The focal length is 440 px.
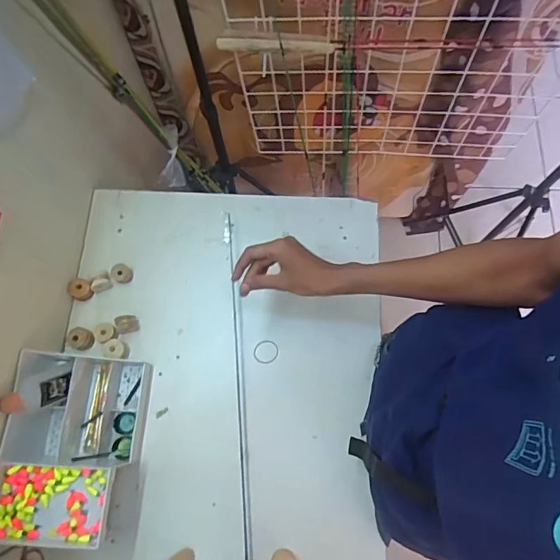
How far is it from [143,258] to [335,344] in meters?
0.35

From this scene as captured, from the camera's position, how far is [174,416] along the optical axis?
2.191 feet

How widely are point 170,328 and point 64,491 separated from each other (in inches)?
9.94

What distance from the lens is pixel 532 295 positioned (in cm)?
43.6

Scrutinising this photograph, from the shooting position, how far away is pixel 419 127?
0.95 m

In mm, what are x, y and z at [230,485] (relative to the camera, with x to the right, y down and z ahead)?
(-74, 309, 661)

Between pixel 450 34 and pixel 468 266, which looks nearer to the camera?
pixel 468 266

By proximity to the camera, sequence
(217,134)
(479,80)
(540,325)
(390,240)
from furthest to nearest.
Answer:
(390,240) → (217,134) → (479,80) → (540,325)

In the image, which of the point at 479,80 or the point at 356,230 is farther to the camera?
the point at 479,80

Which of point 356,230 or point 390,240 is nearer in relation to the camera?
point 356,230

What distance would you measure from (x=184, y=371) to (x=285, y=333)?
0.546 feet

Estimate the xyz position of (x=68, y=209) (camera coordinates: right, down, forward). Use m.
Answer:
(-0.344, -0.115, 0.727)

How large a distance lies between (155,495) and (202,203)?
458mm

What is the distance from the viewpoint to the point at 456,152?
1016 mm

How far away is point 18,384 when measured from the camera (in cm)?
57.3

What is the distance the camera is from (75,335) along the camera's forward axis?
678 mm

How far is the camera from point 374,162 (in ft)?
3.73

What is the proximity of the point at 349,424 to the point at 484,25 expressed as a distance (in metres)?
0.66

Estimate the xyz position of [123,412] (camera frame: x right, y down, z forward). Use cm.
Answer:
(-22.9, 19.4, 65.3)

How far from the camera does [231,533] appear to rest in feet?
2.09

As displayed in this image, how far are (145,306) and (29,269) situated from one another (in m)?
0.17

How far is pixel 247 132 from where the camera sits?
1.15 m

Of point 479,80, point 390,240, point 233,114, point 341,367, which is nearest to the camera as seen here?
point 341,367
